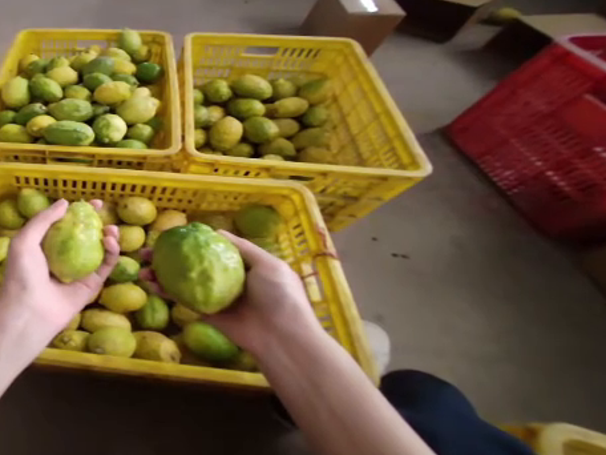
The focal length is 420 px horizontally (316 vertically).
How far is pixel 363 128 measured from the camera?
99.2 cm

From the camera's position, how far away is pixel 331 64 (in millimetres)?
1096

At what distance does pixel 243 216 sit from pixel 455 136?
86.0cm

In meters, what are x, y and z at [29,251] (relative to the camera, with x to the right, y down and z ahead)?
(-0.166, 0.031, 0.262)

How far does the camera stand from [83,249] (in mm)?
283

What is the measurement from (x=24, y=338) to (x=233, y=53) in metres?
0.97

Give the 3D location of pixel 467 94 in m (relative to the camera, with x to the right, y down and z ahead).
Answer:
(0.465, -0.568, 1.786)

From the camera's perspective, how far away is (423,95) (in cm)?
172.1

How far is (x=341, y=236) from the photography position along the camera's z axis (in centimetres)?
110.6

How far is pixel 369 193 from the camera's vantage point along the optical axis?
35.02 inches

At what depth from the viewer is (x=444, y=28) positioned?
1755mm

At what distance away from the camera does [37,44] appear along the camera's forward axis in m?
0.77

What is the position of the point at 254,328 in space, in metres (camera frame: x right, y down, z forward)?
(-0.029, 0.088, 0.322)

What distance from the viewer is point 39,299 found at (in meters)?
0.26
